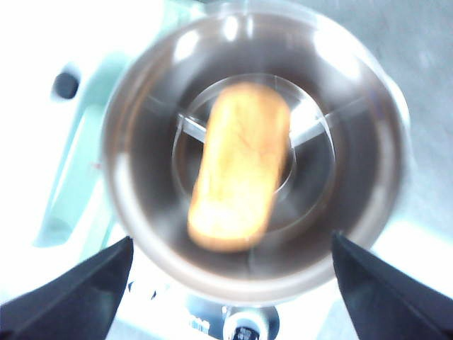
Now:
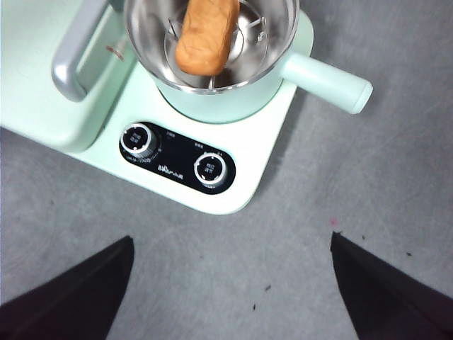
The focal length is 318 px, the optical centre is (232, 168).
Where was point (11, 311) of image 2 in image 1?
on the gripper
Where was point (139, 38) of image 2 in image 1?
[131, 200]
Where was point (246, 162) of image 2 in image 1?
[294, 314]
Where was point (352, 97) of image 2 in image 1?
out of view
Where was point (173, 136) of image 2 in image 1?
hidden
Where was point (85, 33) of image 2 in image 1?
[51, 173]
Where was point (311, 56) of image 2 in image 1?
hidden
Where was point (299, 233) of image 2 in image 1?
out of view
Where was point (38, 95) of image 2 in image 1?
[8, 229]
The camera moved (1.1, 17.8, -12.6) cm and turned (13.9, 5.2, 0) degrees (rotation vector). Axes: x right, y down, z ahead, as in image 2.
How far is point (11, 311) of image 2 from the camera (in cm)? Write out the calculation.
Same point in image 1: it moves with the camera, so can't triangulate
Estimated depth: about 7.3 cm
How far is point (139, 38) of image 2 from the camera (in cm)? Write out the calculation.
Same point in image 1: (131, 200)
Lens distortion: small
Without the rotation = (131, 200) rotated by (-13.9, -5.2, 0) degrees = (91, 284)
Parallax in y = 284 - 38 = 246 px
Pixels from centre = 284 - 168 = 116 px
Depth = (focal length * move down - pixels from centre * move ahead) / parallax = (318 * 17.8 - 116 * (-12.6)) / 246 = (5660.4 - (-1461.6)) / 246 = 7122 / 246 = 29.0 cm
